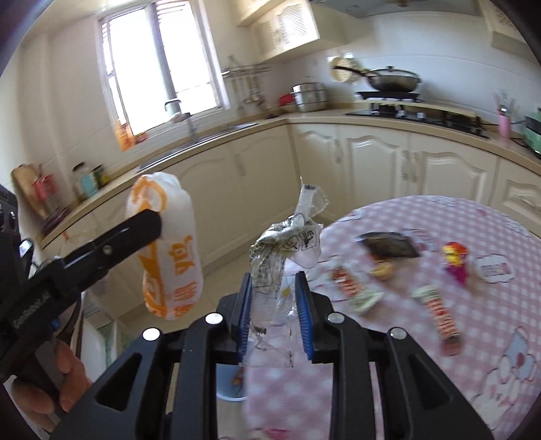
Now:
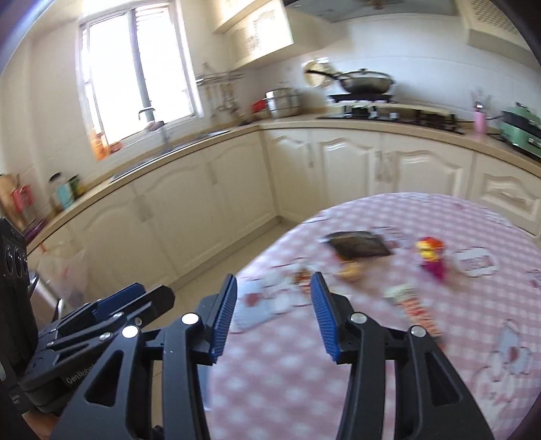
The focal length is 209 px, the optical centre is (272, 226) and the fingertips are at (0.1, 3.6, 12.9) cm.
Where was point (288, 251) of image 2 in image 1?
[325, 249]
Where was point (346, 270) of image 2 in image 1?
[378, 269]
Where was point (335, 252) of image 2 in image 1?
[368, 251]
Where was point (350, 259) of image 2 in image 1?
[381, 259]
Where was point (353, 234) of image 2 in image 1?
[385, 235]
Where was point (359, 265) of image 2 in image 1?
[390, 265]
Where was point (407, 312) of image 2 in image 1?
[432, 312]
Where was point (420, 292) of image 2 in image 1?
[443, 293]
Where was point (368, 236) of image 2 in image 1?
[398, 237]
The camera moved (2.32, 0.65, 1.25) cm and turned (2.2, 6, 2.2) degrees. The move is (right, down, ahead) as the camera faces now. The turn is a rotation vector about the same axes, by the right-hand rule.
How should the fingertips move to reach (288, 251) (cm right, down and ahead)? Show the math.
Same point in image 1: (325, 249)
Lens distortion: too large to triangulate
Estimated depth ≈ 29.1 cm
Right of the camera = (x − centre x) × depth / focal length = (288 − 272) × 29.1 / 209 = 2.2 cm
Down from the camera = (y − centre y) × depth / focal length = (251 − 226) × 29.1 / 209 = 3.5 cm
From the fingertips = (right, down, depth) − fingertips = (2.2, 3.5, 29.1) − (0.1, 3.6, 12.9) = (2.1, -0.1, 16.2) cm
Would the fingertips close on that exact spot? no
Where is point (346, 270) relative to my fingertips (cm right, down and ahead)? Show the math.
Same point in image 1: (378, 269)
Lens distortion: too large to triangulate
Estimated depth ≈ 22.7 cm
Right of the camera ≈ 8.5 cm
Down from the camera ≈ 5.0 cm
From the fingertips = (right, down, depth) − fingertips = (8.5, 5.0, 22.7) − (0.1, 3.6, 12.9) = (8.4, 1.4, 9.8) cm
Would the fingertips close on that exact spot? no
